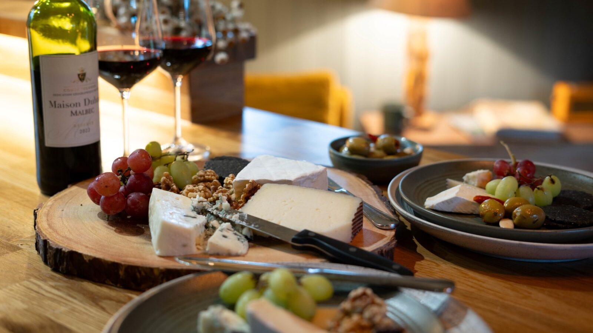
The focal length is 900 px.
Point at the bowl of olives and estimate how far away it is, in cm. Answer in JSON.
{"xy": [375, 155], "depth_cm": 102.2}
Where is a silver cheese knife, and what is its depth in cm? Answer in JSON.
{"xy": [327, 272], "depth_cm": 69.2}
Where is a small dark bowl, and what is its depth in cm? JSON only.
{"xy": [375, 164], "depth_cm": 98.6}
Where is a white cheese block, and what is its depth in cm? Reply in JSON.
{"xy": [308, 209], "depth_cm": 78.0}
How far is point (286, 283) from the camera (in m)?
0.631
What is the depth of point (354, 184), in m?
0.930
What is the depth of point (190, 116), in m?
1.332
